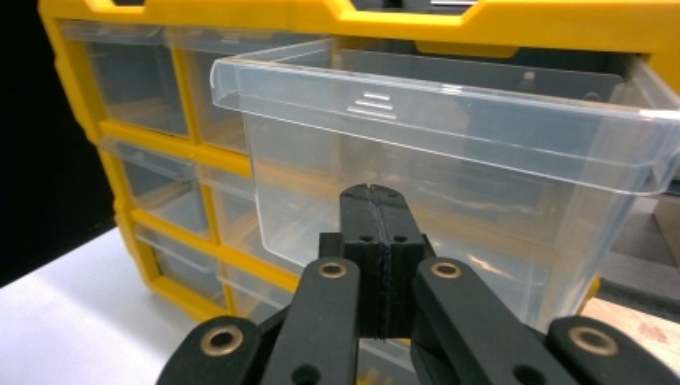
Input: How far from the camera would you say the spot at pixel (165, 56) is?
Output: 24 cm
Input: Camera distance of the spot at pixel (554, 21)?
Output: 12 cm
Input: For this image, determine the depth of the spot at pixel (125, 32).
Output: 23 cm
